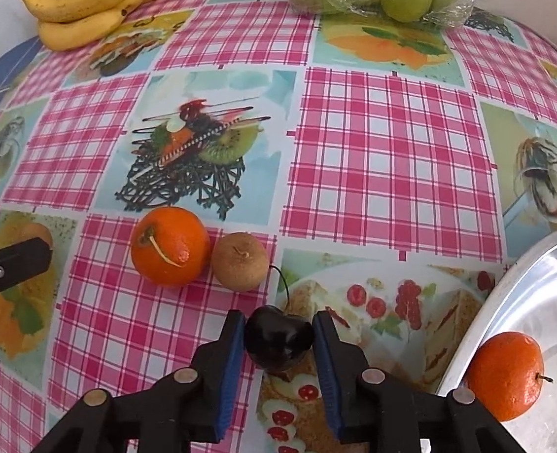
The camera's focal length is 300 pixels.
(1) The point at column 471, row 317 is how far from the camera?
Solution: 123 millimetres
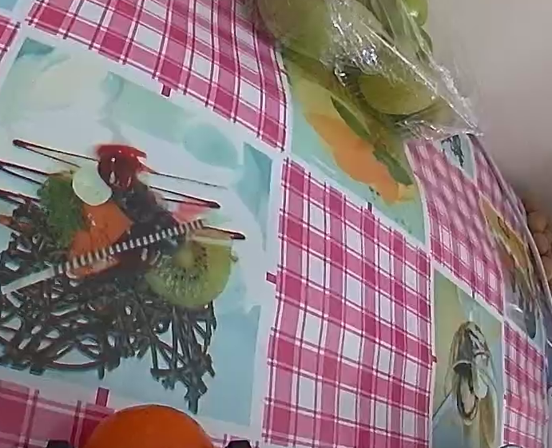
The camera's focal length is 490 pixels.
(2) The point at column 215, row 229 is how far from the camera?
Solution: 182 millimetres
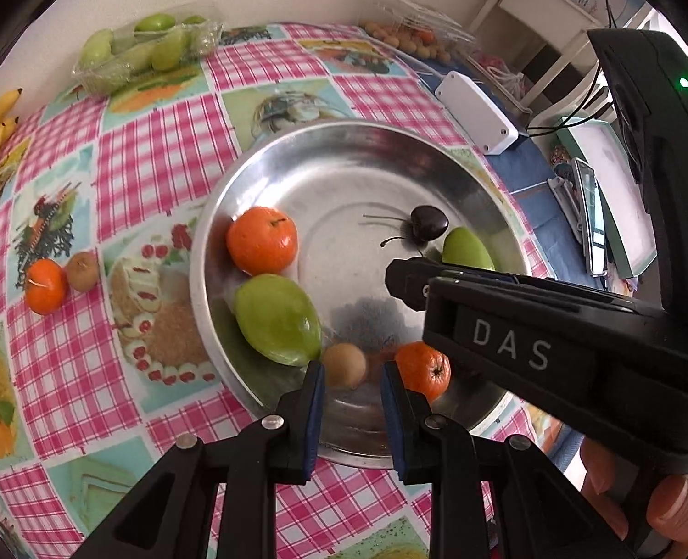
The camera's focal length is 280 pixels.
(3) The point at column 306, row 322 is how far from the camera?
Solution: 138 millimetres
